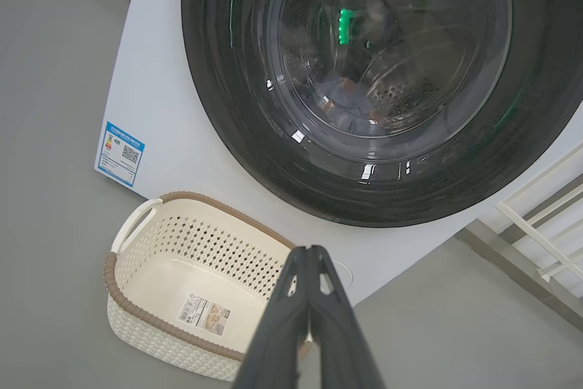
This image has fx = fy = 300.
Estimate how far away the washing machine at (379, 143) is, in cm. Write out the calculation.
Real size ≈ 69.1 cm
Endpoints: (99, 143), (575, 143)
Apparent size = 575 − 99 = 476 px
Distance from the camera = focal length × real size ÷ apparent size = 300 × 69.1 ÷ 476 = 43.6 cm
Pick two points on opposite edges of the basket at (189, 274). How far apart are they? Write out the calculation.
Real size ≈ 22.6 cm
Endpoints: (153, 355), (221, 204)
Apparent size = √((221 − 153)² + (355 − 204)²) = 166 px
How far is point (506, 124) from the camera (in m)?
0.354
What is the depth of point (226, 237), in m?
0.514
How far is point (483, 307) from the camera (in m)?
1.027
